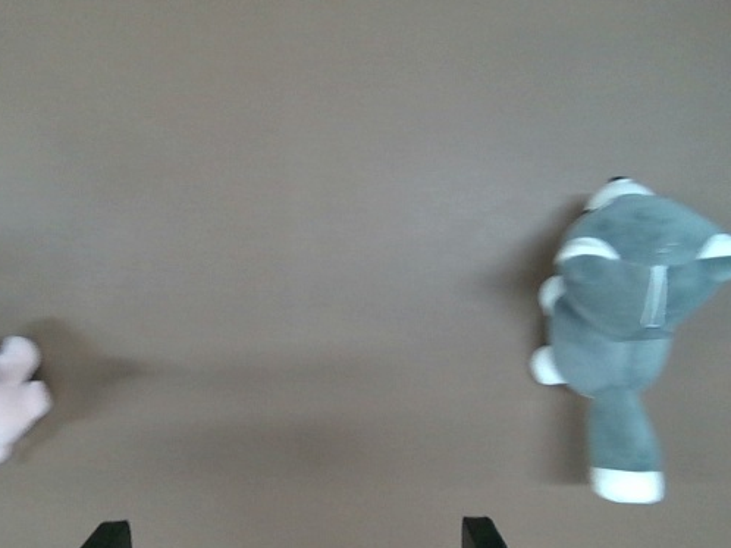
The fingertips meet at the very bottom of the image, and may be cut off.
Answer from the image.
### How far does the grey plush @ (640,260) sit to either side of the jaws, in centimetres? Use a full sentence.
I need to move sideways to line up with the grey plush @ (640,260), and the move is 24.0 centimetres right.

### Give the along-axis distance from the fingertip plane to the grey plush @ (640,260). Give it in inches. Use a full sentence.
Depth-wise, along the approach, the grey plush @ (640,260) lies in front of the fingers by 10.4 inches.

